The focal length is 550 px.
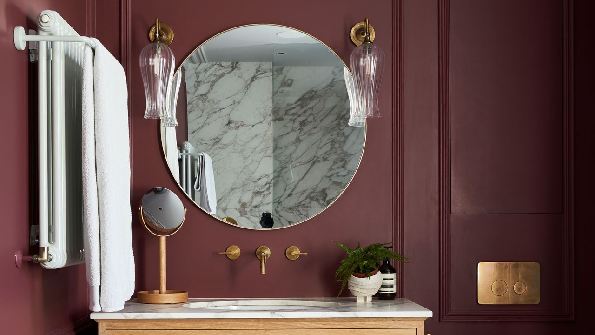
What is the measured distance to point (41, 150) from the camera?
1462 millimetres

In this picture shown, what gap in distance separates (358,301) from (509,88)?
1.06 meters

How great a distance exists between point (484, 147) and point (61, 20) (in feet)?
5.25

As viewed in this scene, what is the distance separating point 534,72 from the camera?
221 cm

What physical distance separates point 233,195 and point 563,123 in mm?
1355

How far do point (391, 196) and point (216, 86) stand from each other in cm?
82

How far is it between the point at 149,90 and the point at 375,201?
3.18ft

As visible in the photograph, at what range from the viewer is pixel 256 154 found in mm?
2146

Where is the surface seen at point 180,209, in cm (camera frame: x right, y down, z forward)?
(-43, 15, 202)

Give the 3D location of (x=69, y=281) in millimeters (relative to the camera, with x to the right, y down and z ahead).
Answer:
(-756, 378, 1805)

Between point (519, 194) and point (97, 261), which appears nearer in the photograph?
point (97, 261)

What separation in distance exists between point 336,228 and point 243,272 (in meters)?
0.41

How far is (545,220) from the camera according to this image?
2.19m

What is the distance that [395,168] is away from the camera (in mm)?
2199

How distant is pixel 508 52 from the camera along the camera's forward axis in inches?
87.4

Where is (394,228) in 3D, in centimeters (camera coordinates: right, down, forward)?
(39, 24, 219)

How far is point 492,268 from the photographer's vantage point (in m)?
2.17

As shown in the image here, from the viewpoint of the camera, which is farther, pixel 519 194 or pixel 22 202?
pixel 519 194

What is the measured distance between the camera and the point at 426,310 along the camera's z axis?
1.76 metres

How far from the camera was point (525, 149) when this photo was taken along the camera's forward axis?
2199mm

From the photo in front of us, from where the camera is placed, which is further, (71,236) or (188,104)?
(188,104)
